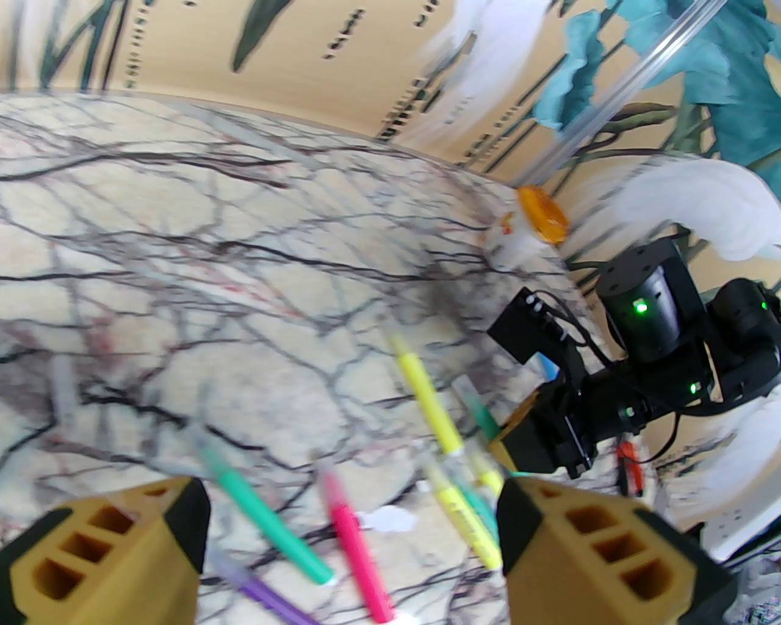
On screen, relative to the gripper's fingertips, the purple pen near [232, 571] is lower.
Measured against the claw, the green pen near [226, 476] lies left.
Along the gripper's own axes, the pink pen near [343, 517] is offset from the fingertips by 0.002 m to the right, 0.148 m down and 0.084 m forward.
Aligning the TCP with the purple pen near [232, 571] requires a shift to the left.
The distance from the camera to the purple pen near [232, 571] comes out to 0.180 m.
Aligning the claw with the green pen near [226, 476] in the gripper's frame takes 0.066 m to the left and 0.106 m down.
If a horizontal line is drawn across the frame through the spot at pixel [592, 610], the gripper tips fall above it.
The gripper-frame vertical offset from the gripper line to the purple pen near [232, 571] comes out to 0.134 m down.
